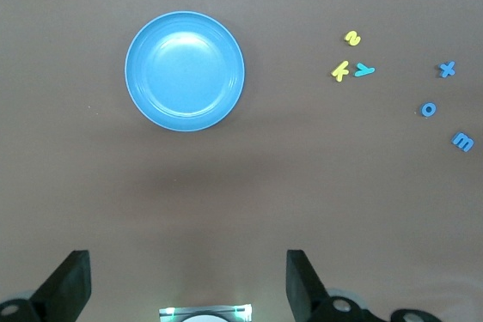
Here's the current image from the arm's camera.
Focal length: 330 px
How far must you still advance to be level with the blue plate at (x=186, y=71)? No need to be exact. 42 centimetres
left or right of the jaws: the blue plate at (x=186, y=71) left
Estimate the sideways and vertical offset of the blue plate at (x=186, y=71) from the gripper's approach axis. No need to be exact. 3 centimetres to the left / 13 centimetres up
